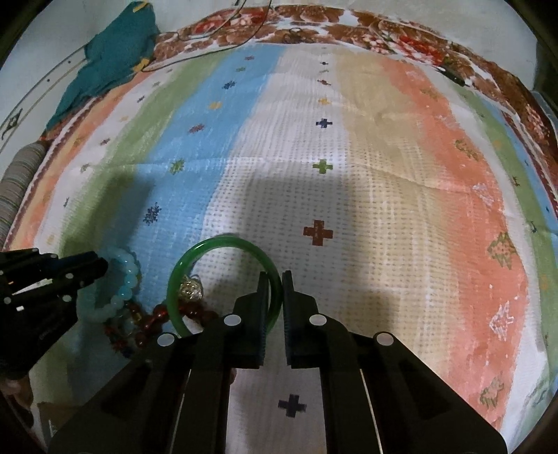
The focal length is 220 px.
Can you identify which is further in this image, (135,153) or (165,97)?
(165,97)

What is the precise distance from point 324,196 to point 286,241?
0.045 metres

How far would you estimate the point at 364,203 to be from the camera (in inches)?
5.96

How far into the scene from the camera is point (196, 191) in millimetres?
172

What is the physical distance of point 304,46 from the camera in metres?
0.346

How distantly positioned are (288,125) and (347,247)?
0.448 ft

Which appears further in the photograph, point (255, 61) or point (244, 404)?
point (255, 61)

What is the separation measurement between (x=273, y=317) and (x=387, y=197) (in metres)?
0.122

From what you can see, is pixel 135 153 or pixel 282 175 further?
pixel 135 153

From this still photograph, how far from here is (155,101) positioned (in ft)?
0.893

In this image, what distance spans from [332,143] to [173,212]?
0.153m

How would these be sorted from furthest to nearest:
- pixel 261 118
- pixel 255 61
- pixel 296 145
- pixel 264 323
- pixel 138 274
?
1. pixel 255 61
2. pixel 261 118
3. pixel 296 145
4. pixel 138 274
5. pixel 264 323

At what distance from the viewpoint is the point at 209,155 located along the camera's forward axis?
0.625 feet

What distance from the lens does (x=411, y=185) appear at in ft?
0.512

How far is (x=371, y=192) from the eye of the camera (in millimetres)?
155

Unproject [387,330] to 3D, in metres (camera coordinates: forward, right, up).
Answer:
(0.111, 0.068, -0.064)

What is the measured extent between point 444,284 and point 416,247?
0.122 feet

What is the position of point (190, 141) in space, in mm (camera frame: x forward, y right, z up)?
(206, -96, 94)

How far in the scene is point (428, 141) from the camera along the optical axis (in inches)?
7.20

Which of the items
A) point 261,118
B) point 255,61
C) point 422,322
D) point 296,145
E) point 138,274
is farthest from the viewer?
point 255,61

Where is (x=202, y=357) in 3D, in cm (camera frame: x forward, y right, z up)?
(5.7, -2.4, -4.2)

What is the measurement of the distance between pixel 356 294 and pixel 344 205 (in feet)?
0.212

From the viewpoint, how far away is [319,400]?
94 millimetres
